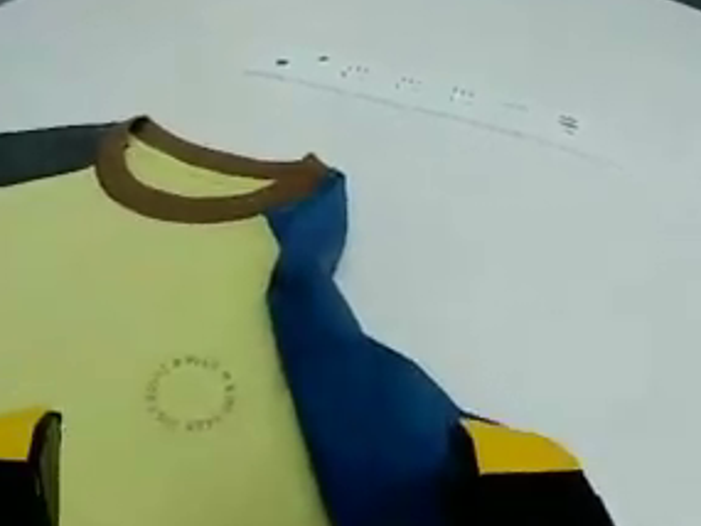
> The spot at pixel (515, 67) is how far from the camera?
16.2in.
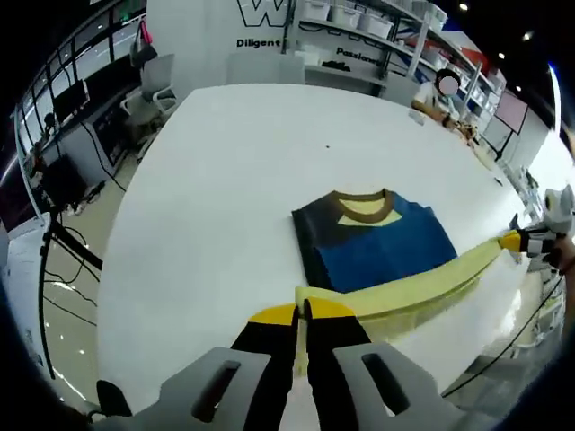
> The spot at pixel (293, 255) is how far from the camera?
10.7in.
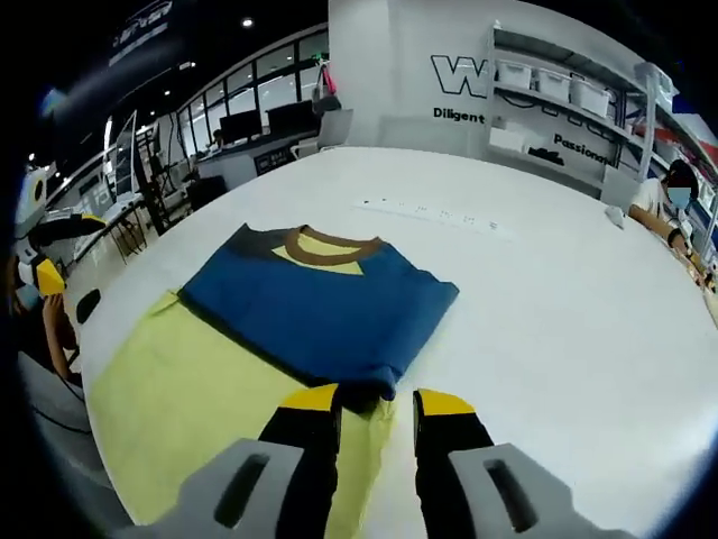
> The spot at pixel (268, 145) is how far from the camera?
69.7in.
